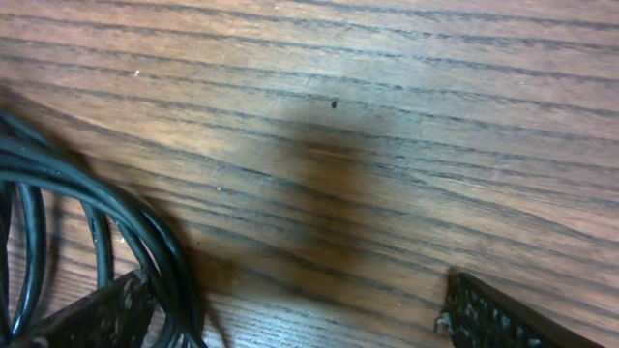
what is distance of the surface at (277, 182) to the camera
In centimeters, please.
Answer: 10.1 centimetres
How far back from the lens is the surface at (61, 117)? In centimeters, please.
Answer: 10.6 centimetres
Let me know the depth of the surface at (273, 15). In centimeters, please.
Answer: 9.8 centimetres
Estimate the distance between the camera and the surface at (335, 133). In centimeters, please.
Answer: 9.8 centimetres
